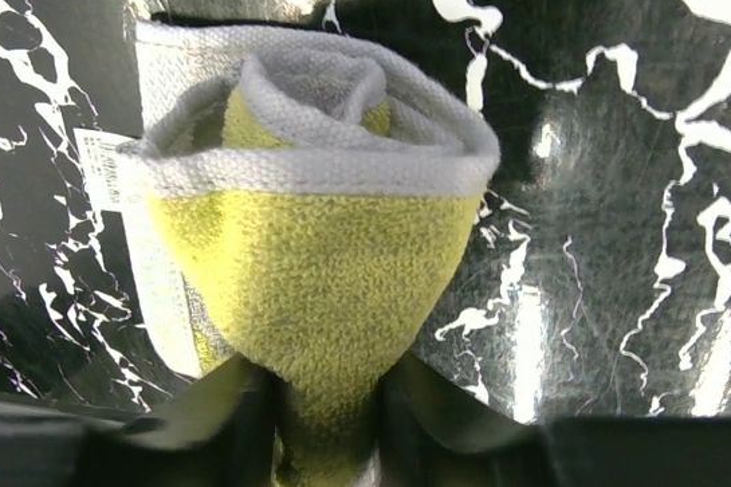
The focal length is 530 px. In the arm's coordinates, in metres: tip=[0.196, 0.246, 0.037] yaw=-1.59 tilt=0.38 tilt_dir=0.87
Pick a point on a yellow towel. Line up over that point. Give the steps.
Yellow towel: at (311, 268)
Going straight down, the gripper lands at: (351, 269)
Gap right in the image ≈ 0.009 m, after correcting for the viewing angle (in raw pixels, the point is left of the landing spot)
Gap up in the image ≈ 0.047 m
Image right, in the arm's axes = (cos(yaw), sin(yaw)) = (cos(-1.59), sin(-1.59)) = (-0.019, -1.000)
Image up, in the arm's axes = (-sin(yaw), cos(yaw)) = (1.000, -0.019)
Move = gap right × image right + gap up × image up = 0.009 × (-0.019, -1.000) + 0.047 × (1.000, -0.019) = (0.047, -0.010) m
Target = tip + move = (0.196, 0.246) + (0.047, -0.010) = (0.243, 0.236) m
Length of the move = √(0.047² + (-0.010)²) = 0.048 m
Lined up already (within 0.02 m)? 0.048 ≥ 0.02, so no
